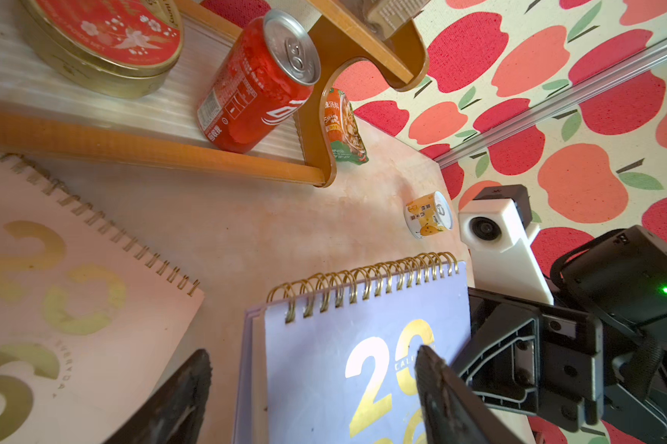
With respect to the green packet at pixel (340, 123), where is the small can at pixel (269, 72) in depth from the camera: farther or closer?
closer
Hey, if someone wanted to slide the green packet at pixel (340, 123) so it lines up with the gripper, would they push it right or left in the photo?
left
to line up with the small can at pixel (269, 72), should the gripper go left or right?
left
